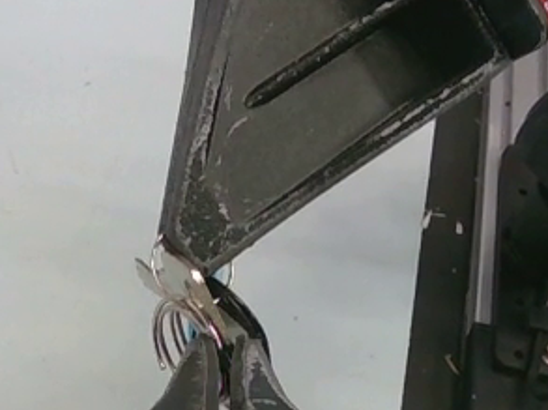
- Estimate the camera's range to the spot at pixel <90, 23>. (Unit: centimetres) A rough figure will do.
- The camera is 66 cm from the spot at pixel <90, 23>.
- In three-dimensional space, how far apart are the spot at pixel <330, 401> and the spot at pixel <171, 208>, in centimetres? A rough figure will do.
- ~32 cm
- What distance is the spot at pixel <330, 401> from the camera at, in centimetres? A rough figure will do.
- Roughly 44 cm from the viewpoint.
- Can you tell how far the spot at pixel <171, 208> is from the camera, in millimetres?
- Around 148 mm.
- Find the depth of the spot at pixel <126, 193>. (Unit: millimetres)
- The spot at pixel <126, 193> sits about 532 mm away.
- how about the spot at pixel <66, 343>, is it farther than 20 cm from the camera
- yes
